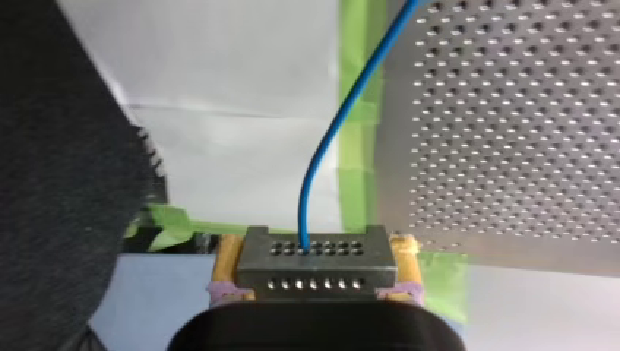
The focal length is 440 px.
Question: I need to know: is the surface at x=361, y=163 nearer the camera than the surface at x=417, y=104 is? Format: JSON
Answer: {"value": false}

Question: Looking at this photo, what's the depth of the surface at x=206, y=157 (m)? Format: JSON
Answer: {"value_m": 0.569}

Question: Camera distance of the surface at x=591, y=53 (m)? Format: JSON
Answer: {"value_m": 0.360}

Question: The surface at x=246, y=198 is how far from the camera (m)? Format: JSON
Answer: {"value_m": 0.595}

